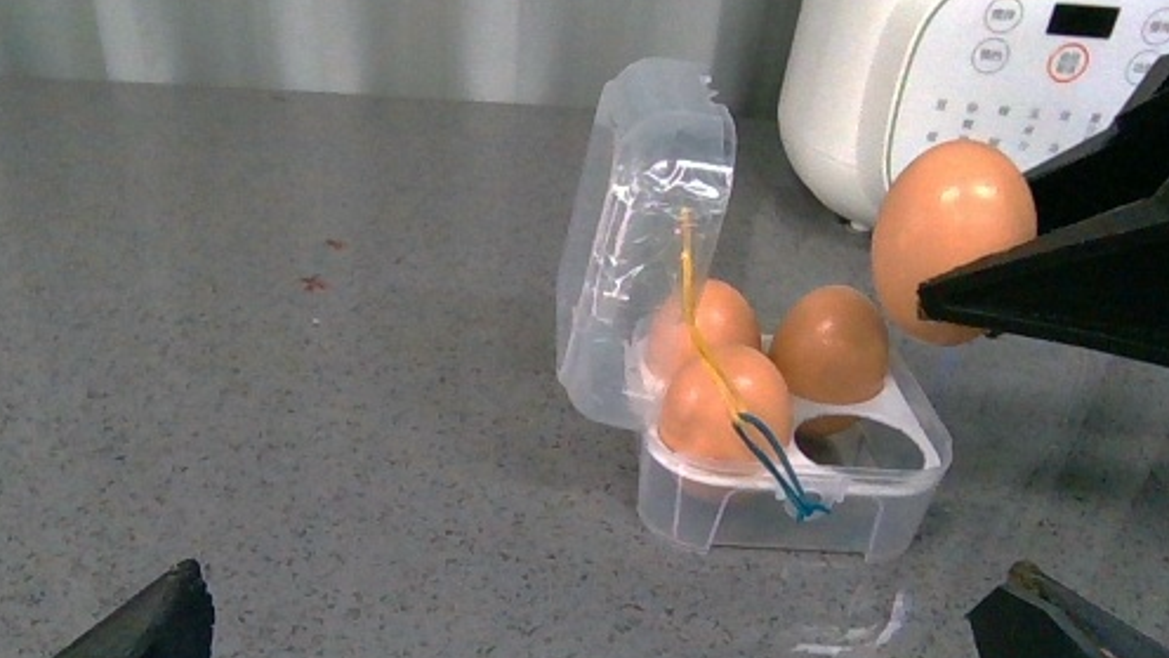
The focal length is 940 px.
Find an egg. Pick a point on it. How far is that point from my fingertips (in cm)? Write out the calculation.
Where the fingertips would meet: at (592, 597), depth ~ 10.2 cm
Egg: at (960, 206), depth ~ 24.8 cm
Forward = object depth - fingertip depth = 24.8 - 10.2 = 14.6 cm
Right of the fingertips ~ 11.0 cm
Down from the fingertips ~ -7.2 cm
Distance = sqrt(forward**2 + right**2 + down**2) = sqrt(14.6**2 + 11.0**2 + (-7.2)**2) = 19.6 cm
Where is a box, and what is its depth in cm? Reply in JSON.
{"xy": [661, 161], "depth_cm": 24.6}
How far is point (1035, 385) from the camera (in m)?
0.42
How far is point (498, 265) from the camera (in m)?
0.49
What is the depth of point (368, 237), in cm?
52.1
